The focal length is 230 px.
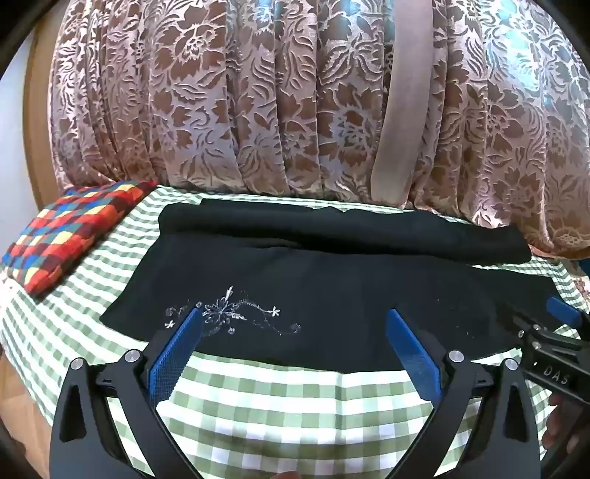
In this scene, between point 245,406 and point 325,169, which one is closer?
point 245,406

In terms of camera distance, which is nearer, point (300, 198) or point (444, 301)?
point (444, 301)

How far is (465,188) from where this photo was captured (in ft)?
1.453

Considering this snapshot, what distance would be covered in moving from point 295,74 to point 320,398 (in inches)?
19.00

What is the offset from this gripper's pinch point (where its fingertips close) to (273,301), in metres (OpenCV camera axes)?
(-0.025, 0.028, 0.122)

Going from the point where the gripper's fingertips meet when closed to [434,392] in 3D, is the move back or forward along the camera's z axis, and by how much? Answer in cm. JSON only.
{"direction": "back", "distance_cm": 7.5}

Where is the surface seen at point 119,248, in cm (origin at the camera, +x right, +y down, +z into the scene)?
(-33.5, 0.5, 34.0)

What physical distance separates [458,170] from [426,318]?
1.325ft

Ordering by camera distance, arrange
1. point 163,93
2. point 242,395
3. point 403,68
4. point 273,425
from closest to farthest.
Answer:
1. point 273,425
2. point 242,395
3. point 403,68
4. point 163,93

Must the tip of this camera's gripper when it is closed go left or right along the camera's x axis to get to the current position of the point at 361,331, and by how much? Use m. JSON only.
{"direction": "right", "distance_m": 0.070}

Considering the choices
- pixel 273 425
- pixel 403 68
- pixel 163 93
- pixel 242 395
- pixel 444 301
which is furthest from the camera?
pixel 163 93

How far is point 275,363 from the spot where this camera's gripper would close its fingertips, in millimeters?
101

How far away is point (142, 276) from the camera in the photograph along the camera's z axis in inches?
11.05

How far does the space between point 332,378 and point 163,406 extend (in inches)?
6.33

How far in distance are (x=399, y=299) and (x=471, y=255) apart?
0.210m

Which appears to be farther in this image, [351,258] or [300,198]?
[300,198]

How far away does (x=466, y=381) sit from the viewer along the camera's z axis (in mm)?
49

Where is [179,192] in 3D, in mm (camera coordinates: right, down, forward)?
(-306, -143, 534)

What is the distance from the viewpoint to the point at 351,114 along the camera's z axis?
15.02 inches

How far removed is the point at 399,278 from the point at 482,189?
15.94 inches

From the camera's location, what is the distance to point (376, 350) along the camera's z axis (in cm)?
20.4

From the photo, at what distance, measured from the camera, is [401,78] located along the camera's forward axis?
0.308 m

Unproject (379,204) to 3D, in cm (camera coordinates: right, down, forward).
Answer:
(20.6, -10.2, 52.1)

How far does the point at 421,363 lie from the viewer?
70 mm

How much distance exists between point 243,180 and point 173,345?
0.484 m

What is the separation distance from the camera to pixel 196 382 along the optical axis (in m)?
0.169

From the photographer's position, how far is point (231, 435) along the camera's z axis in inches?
5.16
